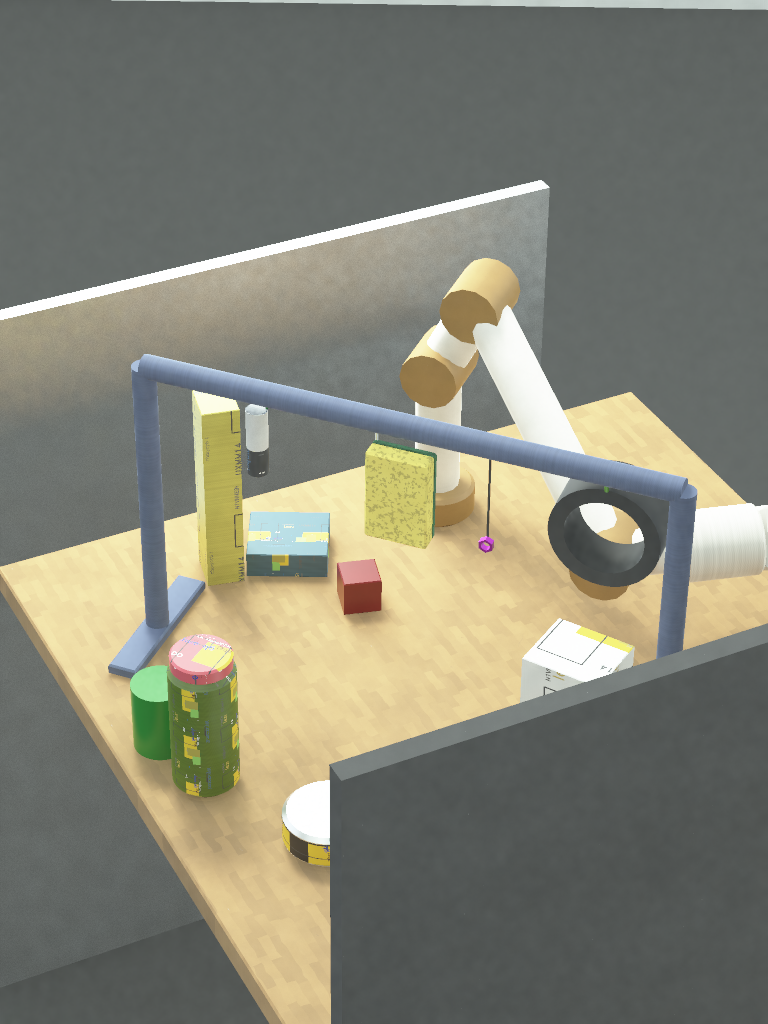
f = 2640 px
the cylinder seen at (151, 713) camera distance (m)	2.46
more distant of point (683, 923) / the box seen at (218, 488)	box seen at (218, 488)
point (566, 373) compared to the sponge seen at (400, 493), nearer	sponge seen at (400, 493)
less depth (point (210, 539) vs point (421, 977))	point (421, 977)
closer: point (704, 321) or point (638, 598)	point (638, 598)
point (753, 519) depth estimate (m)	2.58
